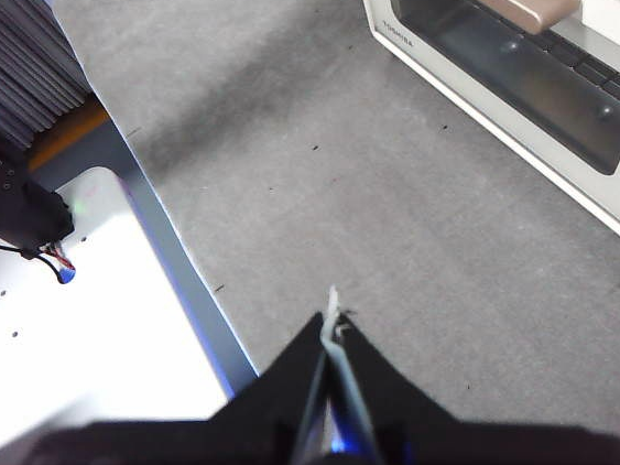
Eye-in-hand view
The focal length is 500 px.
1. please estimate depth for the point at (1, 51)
Around 143.5 cm
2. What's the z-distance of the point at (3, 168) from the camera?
Around 42.1 cm
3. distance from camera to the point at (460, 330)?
Around 36.4 cm
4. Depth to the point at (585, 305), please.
Around 34.7 cm
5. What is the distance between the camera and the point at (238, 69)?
Around 54.1 cm
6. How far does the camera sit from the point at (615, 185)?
Around 30.8 cm
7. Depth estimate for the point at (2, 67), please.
Around 147.2 cm
